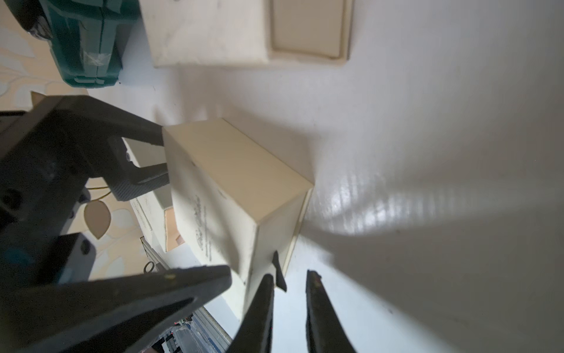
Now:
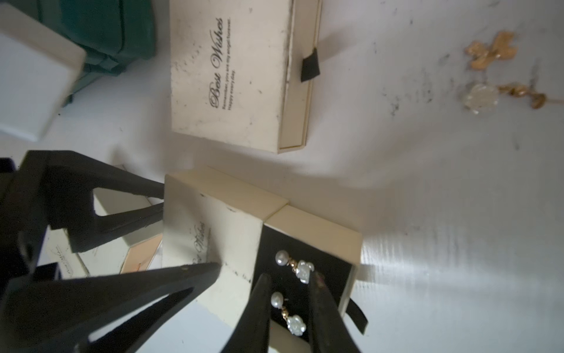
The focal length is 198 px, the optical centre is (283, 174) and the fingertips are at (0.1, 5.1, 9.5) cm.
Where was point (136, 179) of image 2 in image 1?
[151, 126]
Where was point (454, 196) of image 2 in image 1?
out of view
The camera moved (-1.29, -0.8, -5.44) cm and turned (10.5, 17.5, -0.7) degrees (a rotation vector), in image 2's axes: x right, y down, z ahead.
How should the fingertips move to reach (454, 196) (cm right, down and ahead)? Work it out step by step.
Match in image 1: out of view, so can't triangulate
Depth by eye ≈ 9.8 cm
Right of the camera = (x − centre x) × depth ÷ focal length = (454 − 283) × 9.8 ÷ 198 = 8.5 cm
Down from the camera = (y − centre y) × depth ÷ focal length = (196 − 174) × 9.8 ÷ 198 = 1.1 cm
From the fingertips = (right, down, depth) − fingertips = (8.5, 1.1, 9.8) − (0.1, 5.1, 9.5) = (8.4, -4.0, 0.3) cm
Would closing now pinch that exact spot? no
